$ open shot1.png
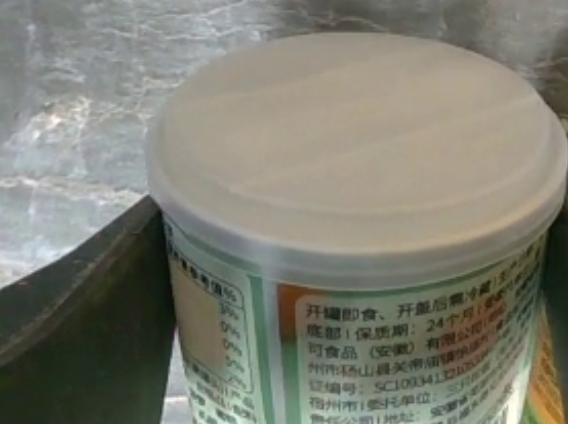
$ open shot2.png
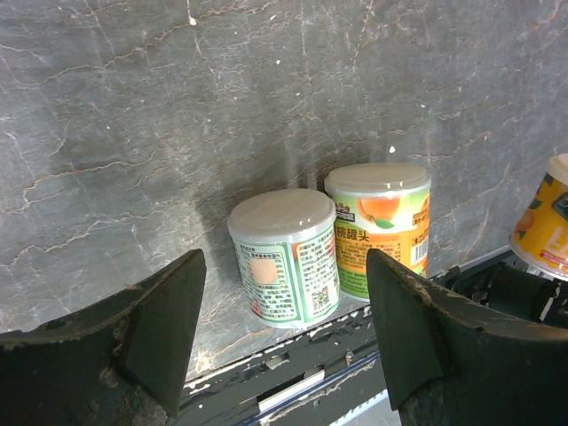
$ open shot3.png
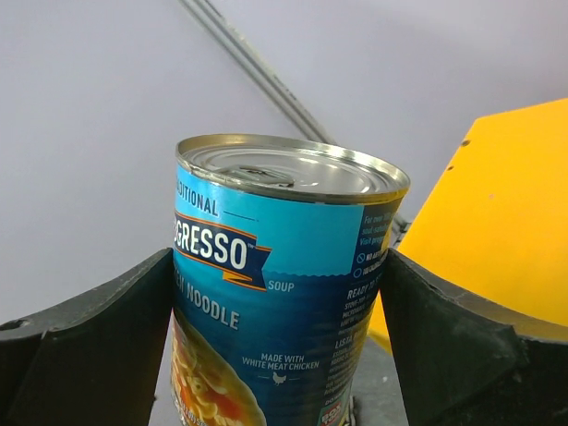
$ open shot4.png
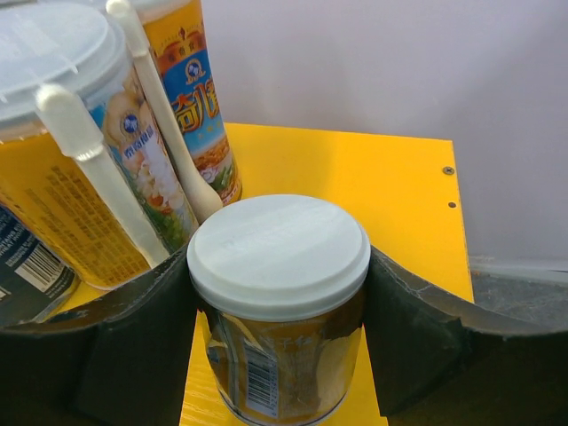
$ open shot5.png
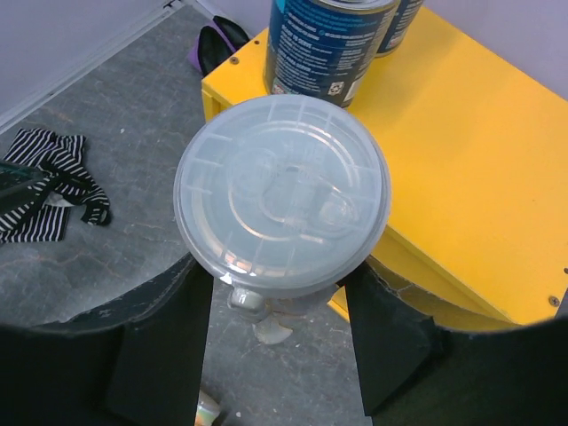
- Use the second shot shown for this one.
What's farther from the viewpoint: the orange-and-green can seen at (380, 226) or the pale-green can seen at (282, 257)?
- the orange-and-green can
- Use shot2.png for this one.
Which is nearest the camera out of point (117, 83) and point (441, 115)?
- point (117, 83)
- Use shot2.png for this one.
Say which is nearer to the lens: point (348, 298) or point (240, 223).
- point (240, 223)
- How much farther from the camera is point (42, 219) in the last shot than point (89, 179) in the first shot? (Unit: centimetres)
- 36.2cm
